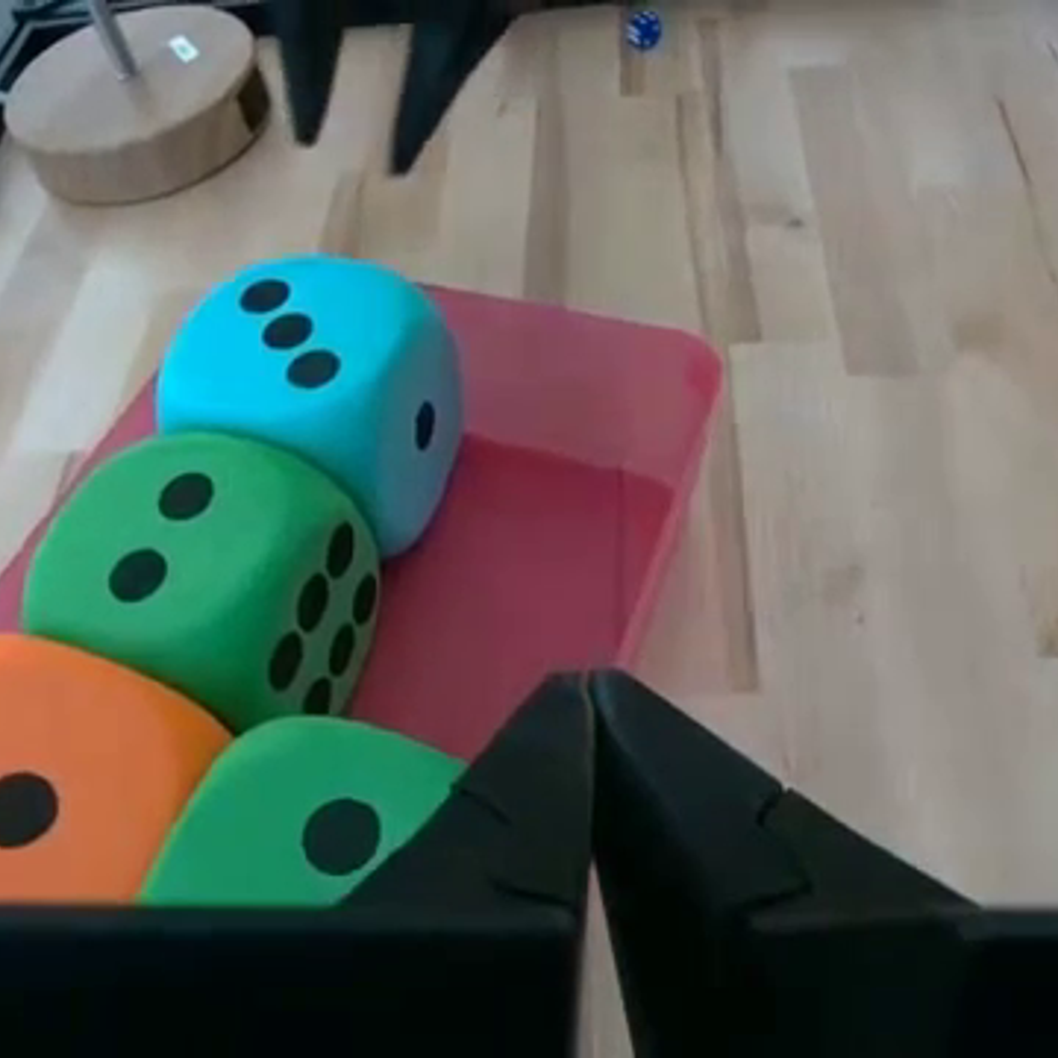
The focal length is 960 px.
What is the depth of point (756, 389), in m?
0.375
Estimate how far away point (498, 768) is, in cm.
7.9
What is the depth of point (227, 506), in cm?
26.8
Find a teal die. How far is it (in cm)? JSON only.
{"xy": [312, 362], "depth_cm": 29.7}
